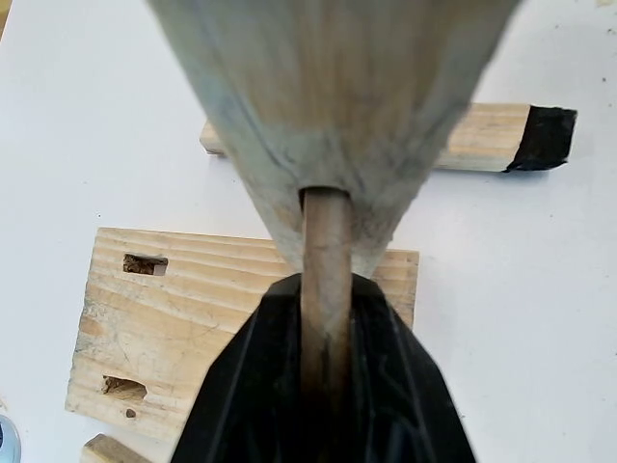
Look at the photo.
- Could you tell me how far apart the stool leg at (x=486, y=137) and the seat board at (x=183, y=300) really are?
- approx 18.8 cm
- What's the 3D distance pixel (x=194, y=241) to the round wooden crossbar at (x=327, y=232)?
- About 12.5 cm.
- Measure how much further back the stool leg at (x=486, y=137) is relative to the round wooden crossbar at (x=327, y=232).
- About 8.7 cm further away.
